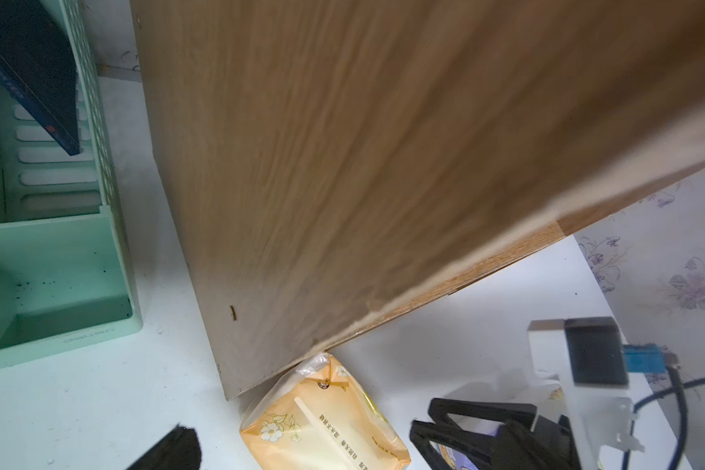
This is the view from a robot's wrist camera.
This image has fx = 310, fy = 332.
tool-frame up/down offset to the cream-yellow bottom pack @ (331, 453) (mm; positive means up) = -161
end effector to the cream-yellow bottom pack @ (331, 453) axial (mm) = 102
the cream-yellow bottom pack @ (331, 453) offset left or right of the gripper (mm; positive means right) = -15
